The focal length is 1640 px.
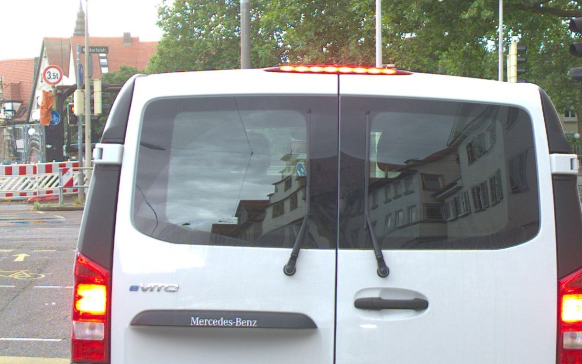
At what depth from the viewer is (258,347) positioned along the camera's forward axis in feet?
17.9

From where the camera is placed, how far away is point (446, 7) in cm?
4954

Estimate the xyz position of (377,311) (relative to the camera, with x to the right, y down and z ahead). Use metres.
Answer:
(0.29, 0.43, 5.45)

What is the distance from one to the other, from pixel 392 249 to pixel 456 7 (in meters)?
45.3

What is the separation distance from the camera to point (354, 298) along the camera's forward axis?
542 centimetres

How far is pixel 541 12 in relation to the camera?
160 ft

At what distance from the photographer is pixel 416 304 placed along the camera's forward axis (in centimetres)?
542

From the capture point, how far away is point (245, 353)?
542 centimetres

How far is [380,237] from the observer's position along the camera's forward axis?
213 inches

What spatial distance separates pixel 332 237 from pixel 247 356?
483 mm

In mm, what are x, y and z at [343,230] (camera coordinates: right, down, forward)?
(173, 160, 5393)

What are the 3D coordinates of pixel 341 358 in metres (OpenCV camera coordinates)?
(0.17, 0.59, 5.46)

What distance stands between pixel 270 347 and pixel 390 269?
481 millimetres

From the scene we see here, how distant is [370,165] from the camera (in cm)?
546

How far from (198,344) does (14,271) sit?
14748 mm

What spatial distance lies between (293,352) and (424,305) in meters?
0.47

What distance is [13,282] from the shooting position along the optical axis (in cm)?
1860
